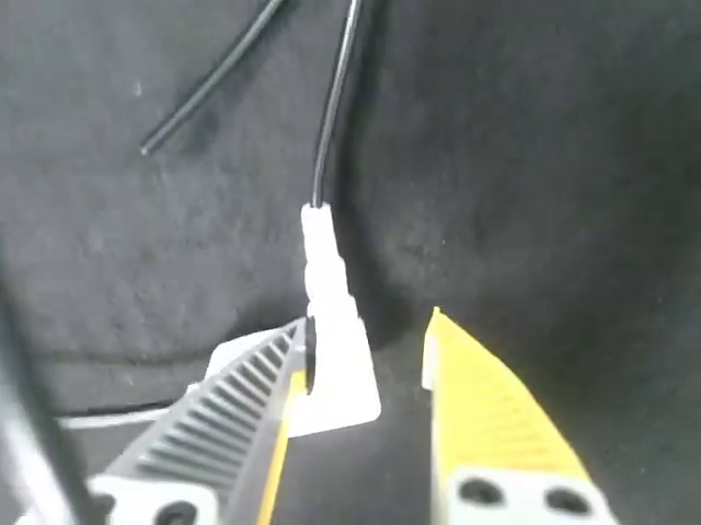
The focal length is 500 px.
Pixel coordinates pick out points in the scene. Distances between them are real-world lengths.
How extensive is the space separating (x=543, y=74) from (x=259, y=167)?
7.5 centimetres

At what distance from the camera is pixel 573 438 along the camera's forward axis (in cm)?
18.1

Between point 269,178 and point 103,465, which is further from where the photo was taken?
point 103,465

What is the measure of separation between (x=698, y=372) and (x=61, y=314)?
0.684 ft

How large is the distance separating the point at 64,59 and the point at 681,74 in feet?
0.49

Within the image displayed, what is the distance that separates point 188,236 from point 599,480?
0.581ft

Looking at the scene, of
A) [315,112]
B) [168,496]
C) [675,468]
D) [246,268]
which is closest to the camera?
[168,496]

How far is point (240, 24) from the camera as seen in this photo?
0.12 m

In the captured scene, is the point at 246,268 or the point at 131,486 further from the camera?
the point at 246,268

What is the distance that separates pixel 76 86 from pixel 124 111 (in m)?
0.01

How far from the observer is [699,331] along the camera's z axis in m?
0.16

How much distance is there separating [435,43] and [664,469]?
0.18 meters

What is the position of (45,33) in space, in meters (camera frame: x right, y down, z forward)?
(-0.070, -0.053, 0.119)

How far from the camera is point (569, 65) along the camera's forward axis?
4.72 inches

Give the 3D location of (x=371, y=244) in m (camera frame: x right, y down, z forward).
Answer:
(0.010, -0.003, 0.145)

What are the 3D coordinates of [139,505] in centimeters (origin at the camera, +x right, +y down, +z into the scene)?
(-2.7, 3.4, 6.7)

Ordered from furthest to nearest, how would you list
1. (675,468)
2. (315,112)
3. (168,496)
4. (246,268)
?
1. (675,468)
2. (246,268)
3. (315,112)
4. (168,496)

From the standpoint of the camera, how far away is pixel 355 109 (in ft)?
0.41

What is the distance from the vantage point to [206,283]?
152mm

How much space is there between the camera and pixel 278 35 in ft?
0.39

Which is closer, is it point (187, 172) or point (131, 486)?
point (131, 486)

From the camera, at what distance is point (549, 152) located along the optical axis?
0.428ft

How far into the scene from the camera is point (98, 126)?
0.425 feet
